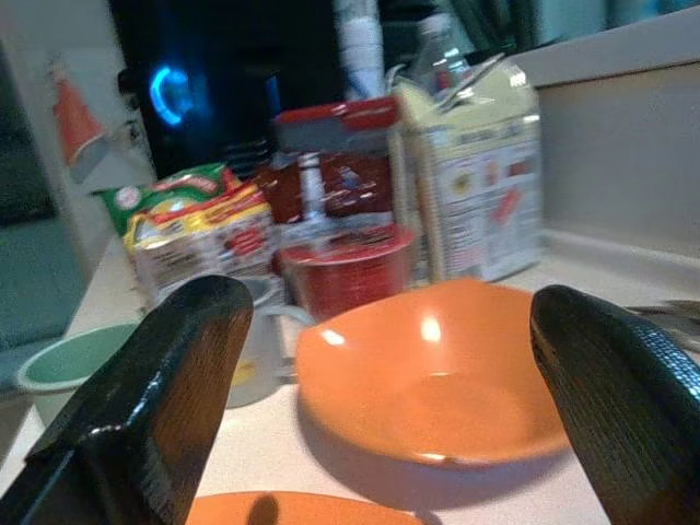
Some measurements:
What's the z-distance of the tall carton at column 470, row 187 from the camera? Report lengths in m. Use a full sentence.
The tall carton at column 470, row 187 is at a depth of 0.445m.
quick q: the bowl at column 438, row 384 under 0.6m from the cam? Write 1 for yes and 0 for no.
1
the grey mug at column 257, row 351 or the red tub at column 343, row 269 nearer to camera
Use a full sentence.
Depth-wise, of the grey mug at column 257, row 351 and the red tub at column 343, row 269, the nearer is the grey mug.
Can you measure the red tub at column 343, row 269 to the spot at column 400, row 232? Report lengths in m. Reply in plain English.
Straight-line distance, the red tub at column 343, row 269 to the spot at column 400, row 232: 0.091m.
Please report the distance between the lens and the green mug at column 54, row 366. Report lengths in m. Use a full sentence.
The green mug at column 54, row 366 is at a depth of 0.277m.
